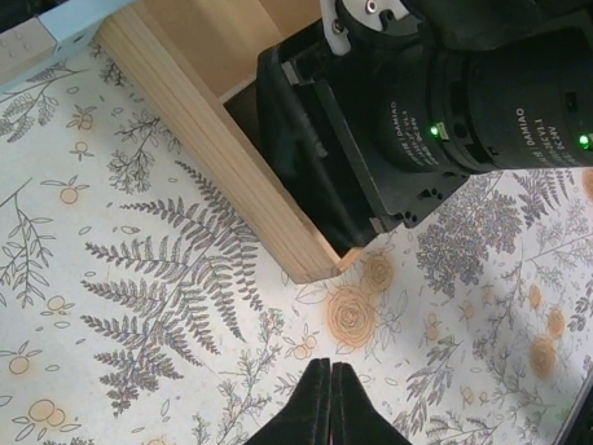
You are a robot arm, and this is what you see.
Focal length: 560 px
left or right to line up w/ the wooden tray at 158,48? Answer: Left.
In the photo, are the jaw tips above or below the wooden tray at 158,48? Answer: Below.
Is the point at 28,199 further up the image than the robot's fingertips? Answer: Yes.
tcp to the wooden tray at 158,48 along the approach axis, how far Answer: Roughly 0.188 m.
